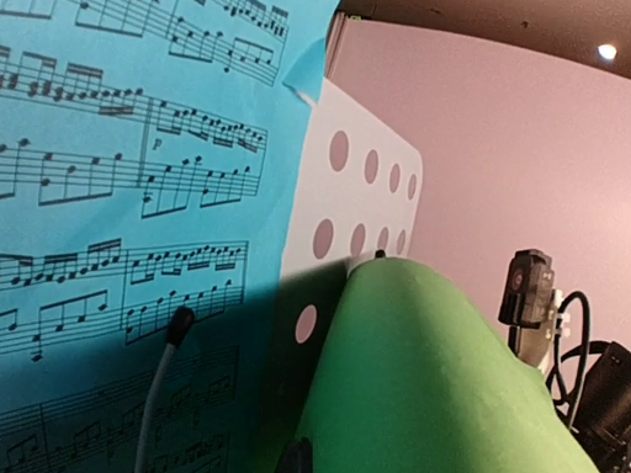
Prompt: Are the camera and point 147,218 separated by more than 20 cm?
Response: no

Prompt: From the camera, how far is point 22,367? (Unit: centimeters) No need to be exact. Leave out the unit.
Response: 8

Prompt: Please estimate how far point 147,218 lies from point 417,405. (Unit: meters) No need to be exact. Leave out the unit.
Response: 0.08

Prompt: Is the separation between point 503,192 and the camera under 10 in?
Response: no

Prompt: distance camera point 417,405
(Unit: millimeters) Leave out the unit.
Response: 89

